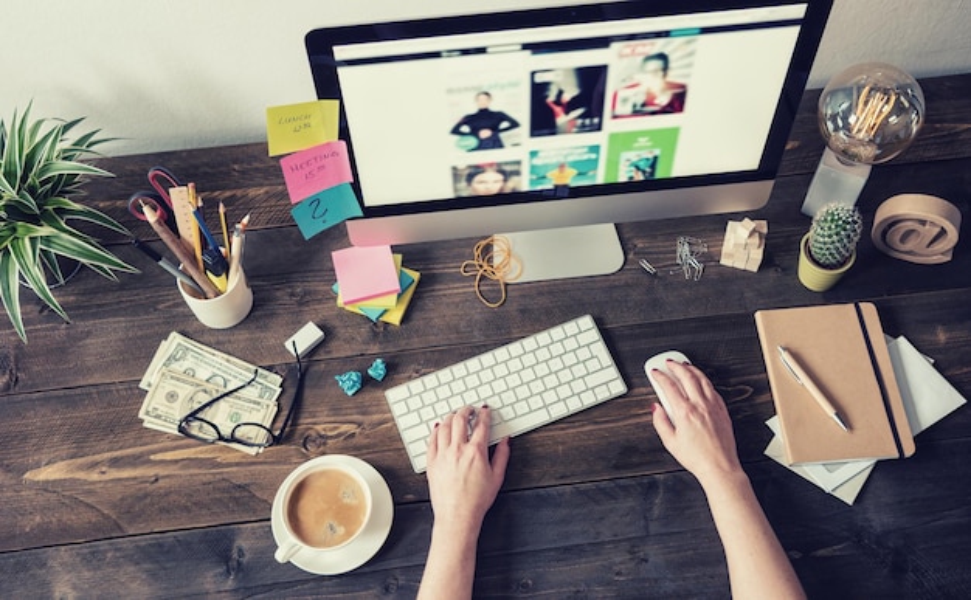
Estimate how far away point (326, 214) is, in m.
1.05
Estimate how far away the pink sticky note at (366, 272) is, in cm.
120.2
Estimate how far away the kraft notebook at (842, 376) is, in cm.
108.3
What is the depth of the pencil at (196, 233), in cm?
113.7
